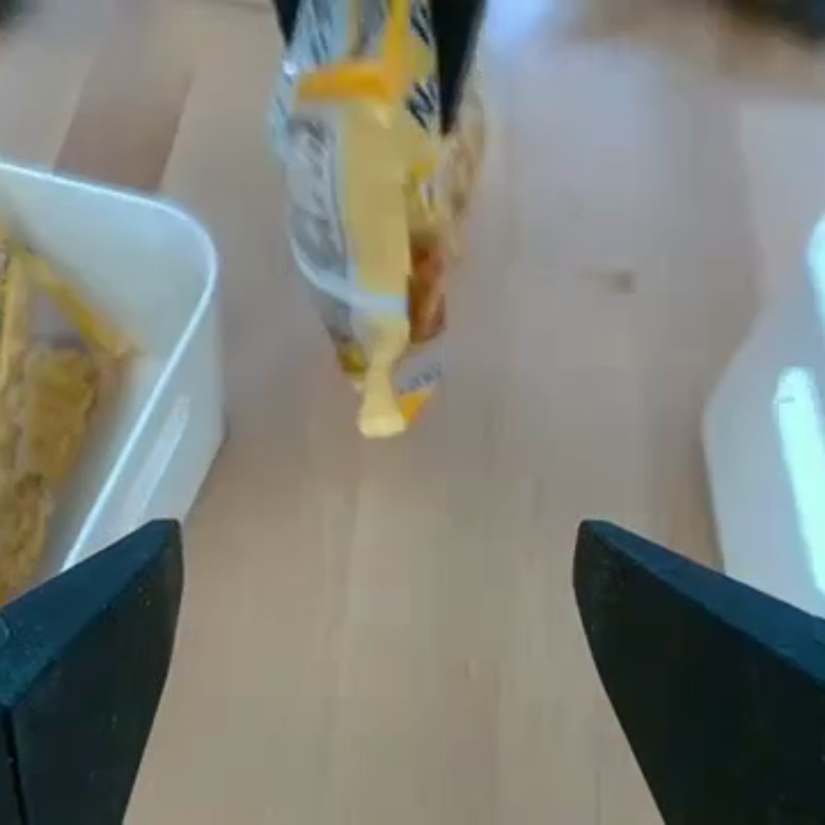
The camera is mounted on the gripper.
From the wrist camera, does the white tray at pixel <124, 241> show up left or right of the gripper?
Pretty sure it's left.

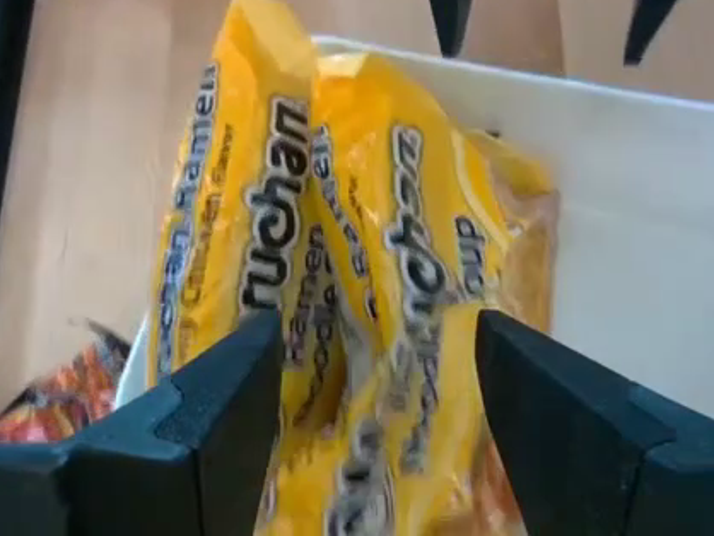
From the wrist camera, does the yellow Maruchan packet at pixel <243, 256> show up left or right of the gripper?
Pretty sure it's left.

